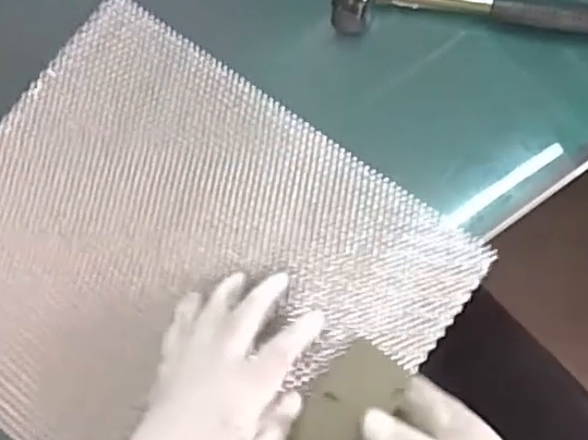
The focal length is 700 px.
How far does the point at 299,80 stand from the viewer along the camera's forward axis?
3.592 feet

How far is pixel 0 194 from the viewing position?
20.23 inches

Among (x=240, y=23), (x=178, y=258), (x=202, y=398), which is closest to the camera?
(x=202, y=398)

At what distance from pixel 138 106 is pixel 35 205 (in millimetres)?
97

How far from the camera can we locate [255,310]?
435 millimetres

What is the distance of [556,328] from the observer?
1057mm

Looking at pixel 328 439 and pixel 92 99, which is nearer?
pixel 328 439

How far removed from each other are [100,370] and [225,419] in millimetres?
119

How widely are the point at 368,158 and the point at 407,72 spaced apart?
0.482 ft

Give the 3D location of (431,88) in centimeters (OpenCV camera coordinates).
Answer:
(21.5, -20.2, 109.0)

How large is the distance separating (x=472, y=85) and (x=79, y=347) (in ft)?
2.536

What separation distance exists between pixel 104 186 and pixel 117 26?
11.3 cm

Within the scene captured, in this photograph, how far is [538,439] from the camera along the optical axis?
457mm

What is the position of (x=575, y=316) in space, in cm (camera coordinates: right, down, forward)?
(44.0, 15.0, 104.0)

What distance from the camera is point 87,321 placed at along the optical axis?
0.487 meters

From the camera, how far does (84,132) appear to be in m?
0.524

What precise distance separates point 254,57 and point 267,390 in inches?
29.51

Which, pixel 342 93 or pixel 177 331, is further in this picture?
pixel 342 93

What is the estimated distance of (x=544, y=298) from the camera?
106.2 centimetres

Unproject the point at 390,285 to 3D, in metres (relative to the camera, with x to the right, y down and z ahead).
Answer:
(0.064, 0.044, 0.463)

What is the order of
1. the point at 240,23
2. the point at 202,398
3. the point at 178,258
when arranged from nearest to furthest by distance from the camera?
1. the point at 202,398
2. the point at 178,258
3. the point at 240,23

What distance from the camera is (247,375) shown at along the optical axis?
0.413 meters

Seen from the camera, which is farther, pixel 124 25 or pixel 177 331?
pixel 124 25
